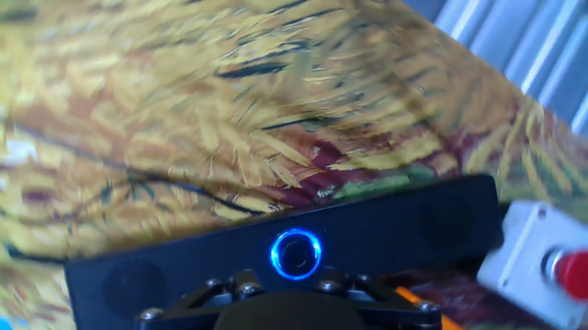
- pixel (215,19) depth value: 35.8 cm
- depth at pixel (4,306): 33.1 cm
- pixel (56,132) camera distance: 34.0 cm
